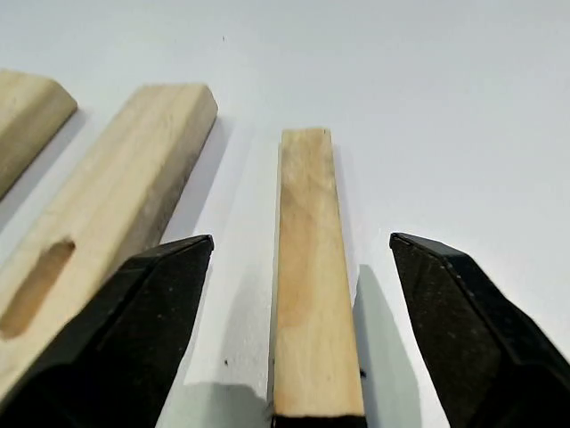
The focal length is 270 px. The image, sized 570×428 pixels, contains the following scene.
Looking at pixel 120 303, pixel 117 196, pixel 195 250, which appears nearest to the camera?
pixel 120 303

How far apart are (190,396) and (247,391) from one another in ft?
0.061

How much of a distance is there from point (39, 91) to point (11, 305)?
119mm

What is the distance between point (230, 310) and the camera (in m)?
0.104

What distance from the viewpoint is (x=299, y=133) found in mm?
139

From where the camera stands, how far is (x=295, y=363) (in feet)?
0.259

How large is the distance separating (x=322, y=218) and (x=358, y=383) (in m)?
0.058

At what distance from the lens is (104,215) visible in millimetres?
108

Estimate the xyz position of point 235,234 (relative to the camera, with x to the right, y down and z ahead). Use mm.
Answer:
(-27, 3, 122)

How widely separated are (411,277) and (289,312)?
4.0cm

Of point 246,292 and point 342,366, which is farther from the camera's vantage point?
point 246,292

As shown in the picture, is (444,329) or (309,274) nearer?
(444,329)

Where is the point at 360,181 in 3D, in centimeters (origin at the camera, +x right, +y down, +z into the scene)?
(3.3, -2.3, 13.7)

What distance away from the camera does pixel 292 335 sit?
8.4cm

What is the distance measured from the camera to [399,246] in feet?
0.296

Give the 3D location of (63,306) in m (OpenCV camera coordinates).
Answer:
(-0.078, 0.027, 0.091)

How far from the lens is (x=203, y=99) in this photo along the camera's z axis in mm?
150

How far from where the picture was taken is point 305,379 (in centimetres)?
7.6

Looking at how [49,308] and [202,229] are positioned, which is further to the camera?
[202,229]

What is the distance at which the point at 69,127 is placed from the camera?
6.18 inches

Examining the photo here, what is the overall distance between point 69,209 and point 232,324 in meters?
0.081

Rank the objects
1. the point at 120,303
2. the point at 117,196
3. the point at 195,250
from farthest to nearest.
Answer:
the point at 117,196 → the point at 195,250 → the point at 120,303
